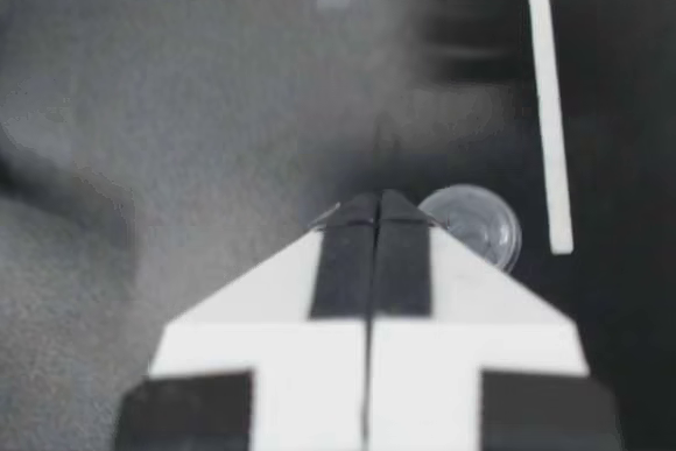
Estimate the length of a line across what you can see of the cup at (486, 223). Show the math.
True size ≈ 4.6 cm
Opposite edges: (439, 188), (520, 249)
Size in the image = sqrt((520 - 439)^2 + (249 - 188)^2) = 101 px
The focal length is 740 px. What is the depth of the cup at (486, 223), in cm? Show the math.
Distance = focal length * true size / size in the image = 740 * 4.6 / 101 = 33.7 cm
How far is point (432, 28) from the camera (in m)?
0.372
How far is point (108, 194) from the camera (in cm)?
37.5
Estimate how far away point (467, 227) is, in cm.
32.6
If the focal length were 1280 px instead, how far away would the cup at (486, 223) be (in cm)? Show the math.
Distance = focal length * true size / size in the image = 1280 * 4.6 / 101 = 58.3 cm
